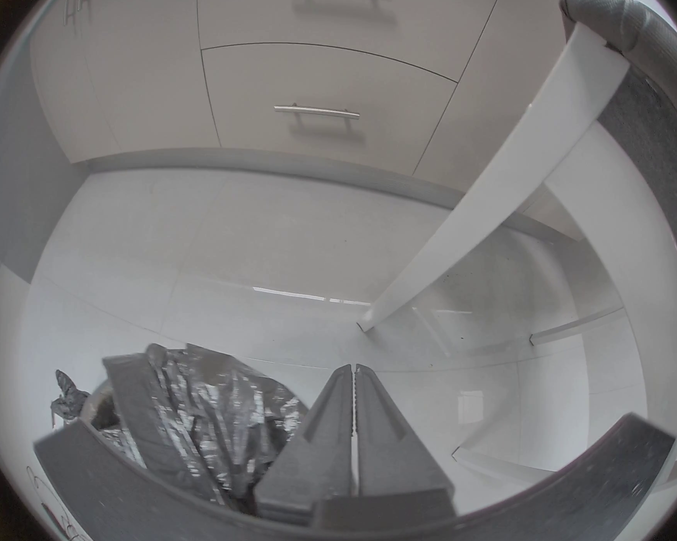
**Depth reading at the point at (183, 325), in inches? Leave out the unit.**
12.7

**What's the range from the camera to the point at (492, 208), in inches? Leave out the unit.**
3.4

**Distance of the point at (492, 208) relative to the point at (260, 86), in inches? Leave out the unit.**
16.4

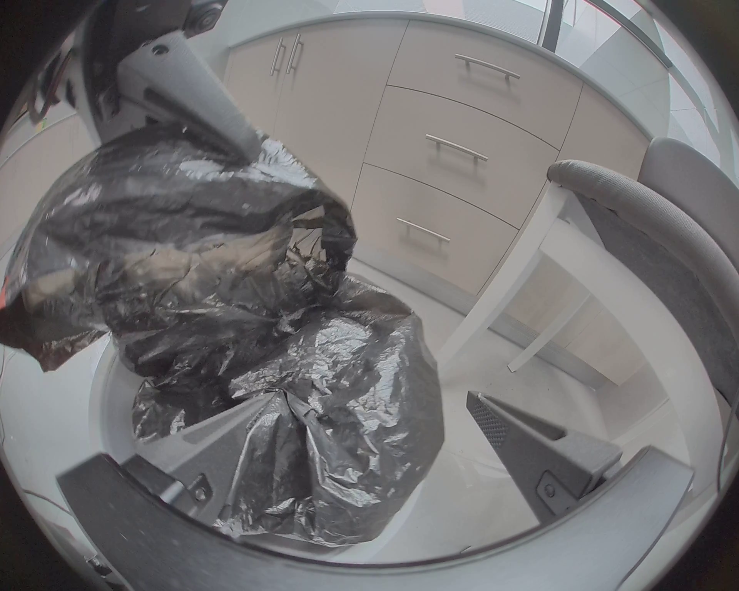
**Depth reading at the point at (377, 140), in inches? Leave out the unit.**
17.7

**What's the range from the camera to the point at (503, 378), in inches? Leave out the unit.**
18.9

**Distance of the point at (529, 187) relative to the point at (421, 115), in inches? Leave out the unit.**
12.3

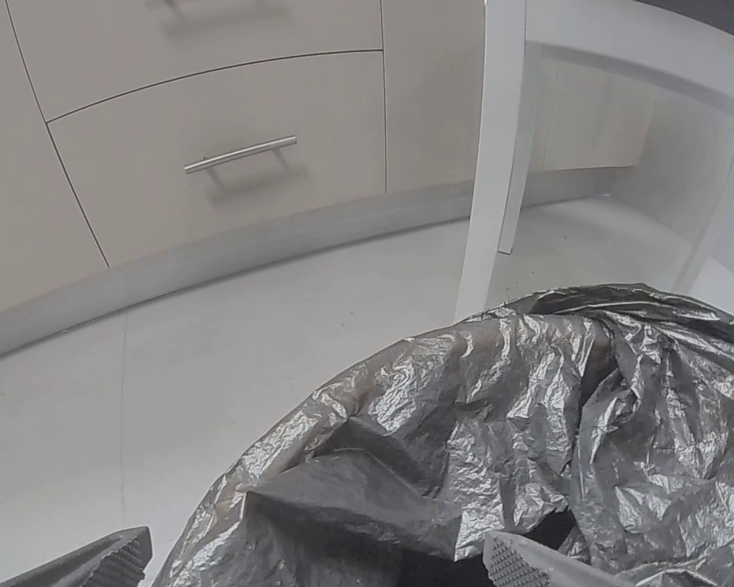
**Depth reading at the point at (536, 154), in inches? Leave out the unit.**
28.1

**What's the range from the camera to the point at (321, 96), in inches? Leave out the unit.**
19.2

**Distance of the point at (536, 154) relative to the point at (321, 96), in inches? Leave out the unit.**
18.4

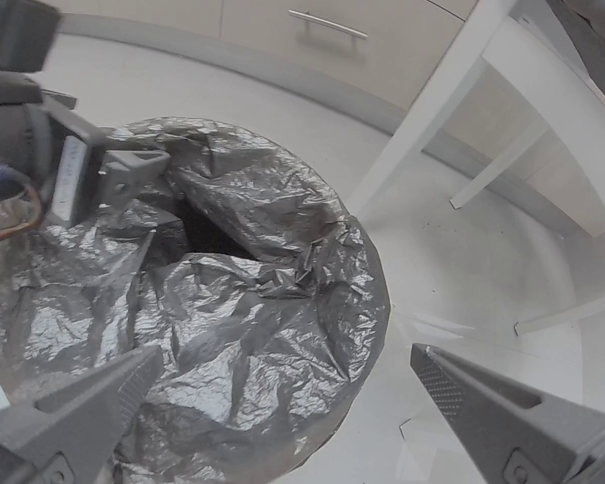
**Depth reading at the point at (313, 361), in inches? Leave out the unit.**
5.3

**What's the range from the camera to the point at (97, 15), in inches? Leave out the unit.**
16.5

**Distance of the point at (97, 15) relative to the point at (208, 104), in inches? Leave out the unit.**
17.8

